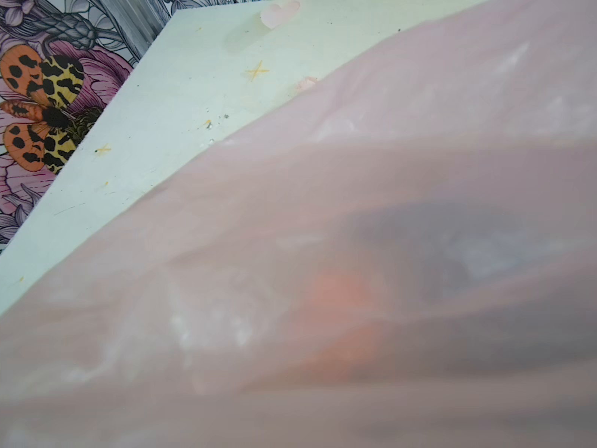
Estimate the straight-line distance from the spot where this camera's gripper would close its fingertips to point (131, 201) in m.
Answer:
0.234

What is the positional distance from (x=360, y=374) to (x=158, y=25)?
1.771 ft

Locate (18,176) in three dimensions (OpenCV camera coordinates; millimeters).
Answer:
(-355, -57, 314)

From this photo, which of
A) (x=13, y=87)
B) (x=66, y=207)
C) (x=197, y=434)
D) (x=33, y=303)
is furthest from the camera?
(x=13, y=87)

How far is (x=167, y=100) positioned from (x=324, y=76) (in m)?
0.188

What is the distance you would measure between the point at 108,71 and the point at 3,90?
0.433ft

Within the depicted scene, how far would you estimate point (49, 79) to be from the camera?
32.9 cm

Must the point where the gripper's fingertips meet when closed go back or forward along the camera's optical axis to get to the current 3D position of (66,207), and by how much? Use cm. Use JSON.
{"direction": "forward", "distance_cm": 17.4}

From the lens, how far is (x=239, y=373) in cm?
15.1

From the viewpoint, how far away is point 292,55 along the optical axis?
0.277m

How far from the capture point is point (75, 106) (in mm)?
358

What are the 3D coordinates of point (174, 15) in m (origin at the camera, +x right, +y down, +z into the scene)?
(-0.186, -0.292, 0.388)

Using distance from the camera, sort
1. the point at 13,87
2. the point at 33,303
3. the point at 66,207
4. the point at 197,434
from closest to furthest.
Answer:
the point at 197,434
the point at 33,303
the point at 66,207
the point at 13,87

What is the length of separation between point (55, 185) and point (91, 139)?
0.065m

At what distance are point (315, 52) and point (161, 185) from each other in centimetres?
20.1

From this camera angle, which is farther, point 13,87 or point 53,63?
point 53,63

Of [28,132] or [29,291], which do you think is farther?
[28,132]

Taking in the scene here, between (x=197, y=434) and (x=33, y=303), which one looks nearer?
(x=197, y=434)

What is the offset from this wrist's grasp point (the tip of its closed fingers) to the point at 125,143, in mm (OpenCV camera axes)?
(-194, -141, 195)

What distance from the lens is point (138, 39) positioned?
0.417 metres

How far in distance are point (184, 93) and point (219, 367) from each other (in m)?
0.283

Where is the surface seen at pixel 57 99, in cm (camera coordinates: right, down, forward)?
(-32.5, -15.6, 34.0)

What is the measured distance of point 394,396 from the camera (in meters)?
0.131

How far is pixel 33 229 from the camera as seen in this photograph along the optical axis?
26.4 cm

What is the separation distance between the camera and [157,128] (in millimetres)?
284

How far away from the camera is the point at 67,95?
0.349 meters

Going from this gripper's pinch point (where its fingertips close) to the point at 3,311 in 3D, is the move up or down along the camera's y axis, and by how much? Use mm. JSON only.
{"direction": "down", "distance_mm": 21}
